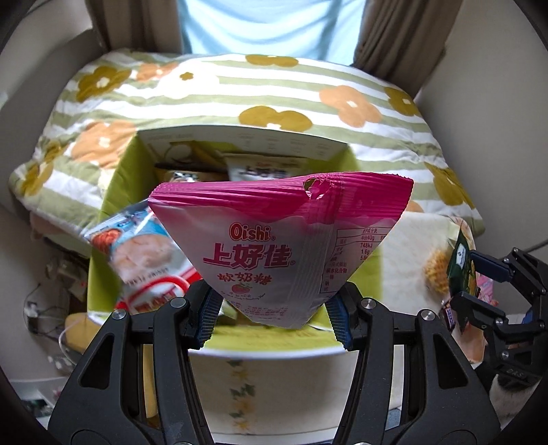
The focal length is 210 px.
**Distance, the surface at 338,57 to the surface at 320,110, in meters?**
They're about 0.728 meters apart.

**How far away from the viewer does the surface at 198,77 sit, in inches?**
About 30.9 inches from the camera.

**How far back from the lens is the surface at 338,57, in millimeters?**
The surface at 338,57 sits about 1072 millimeters away.

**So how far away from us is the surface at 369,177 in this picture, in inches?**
Its depth is about 2.5 inches.

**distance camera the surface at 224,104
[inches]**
The camera is 28.8 inches from the surface at 224,104.

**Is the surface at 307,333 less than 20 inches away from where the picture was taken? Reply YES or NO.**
YES

